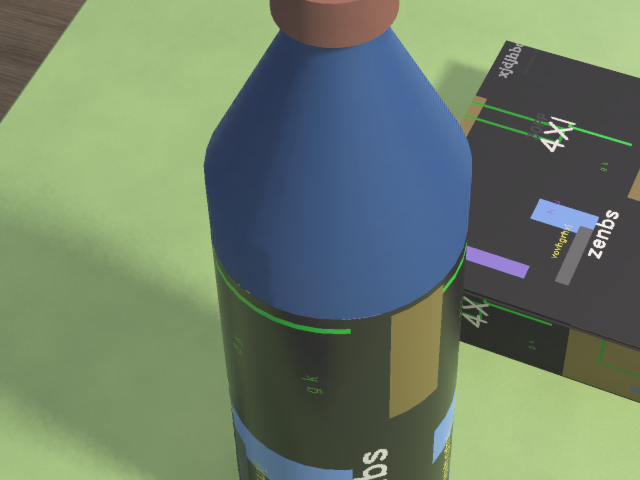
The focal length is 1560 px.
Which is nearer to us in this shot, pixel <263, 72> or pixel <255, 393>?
pixel <263, 72>

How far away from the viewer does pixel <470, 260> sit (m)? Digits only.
0.538

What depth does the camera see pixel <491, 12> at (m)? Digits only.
0.663

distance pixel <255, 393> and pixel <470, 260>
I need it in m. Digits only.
0.128

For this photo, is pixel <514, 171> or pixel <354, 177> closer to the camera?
pixel <354, 177>

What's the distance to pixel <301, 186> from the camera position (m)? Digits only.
0.371

